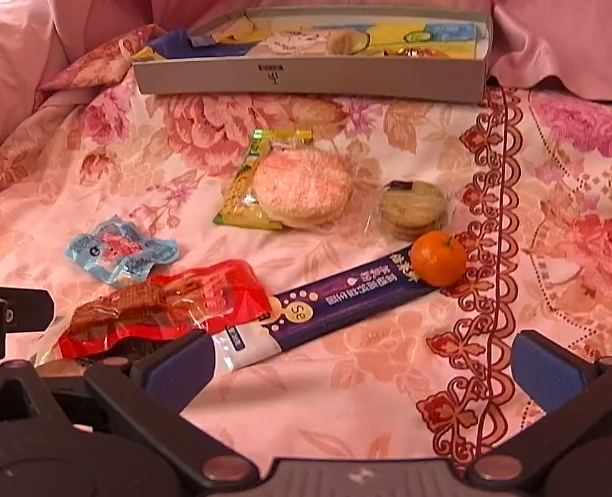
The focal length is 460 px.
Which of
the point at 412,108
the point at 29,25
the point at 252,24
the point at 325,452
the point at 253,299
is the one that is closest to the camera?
the point at 325,452

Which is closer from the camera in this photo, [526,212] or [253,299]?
[253,299]

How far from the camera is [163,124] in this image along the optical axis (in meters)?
0.460

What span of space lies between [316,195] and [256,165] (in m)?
0.078

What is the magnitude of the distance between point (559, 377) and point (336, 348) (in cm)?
17.3

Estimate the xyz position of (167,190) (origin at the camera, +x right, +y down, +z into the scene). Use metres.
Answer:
(-0.131, -0.052, 0.419)

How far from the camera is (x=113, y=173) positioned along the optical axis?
0.452 m

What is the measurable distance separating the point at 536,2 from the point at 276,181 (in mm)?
423

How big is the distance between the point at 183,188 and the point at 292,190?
128 mm

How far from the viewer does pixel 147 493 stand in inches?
2.04

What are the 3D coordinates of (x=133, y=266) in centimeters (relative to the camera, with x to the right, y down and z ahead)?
(-12.8, 1.5, 32.6)

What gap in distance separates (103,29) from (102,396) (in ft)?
1.958

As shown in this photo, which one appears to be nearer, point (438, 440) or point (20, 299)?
point (20, 299)

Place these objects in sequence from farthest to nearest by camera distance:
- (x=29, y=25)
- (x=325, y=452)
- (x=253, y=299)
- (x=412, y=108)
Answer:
(x=29, y=25) → (x=412, y=108) → (x=253, y=299) → (x=325, y=452)

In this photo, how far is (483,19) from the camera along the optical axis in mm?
491

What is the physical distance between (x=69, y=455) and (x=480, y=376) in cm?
21.6

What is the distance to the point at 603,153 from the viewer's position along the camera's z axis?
11.89 inches

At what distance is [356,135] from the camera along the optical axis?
1.269 feet

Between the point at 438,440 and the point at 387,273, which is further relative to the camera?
the point at 387,273

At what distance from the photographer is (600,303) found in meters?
0.252

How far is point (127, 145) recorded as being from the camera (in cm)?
47.4

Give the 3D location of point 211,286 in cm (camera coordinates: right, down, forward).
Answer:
(-6.0, 2.5, 28.9)

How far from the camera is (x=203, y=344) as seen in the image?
4.67 inches
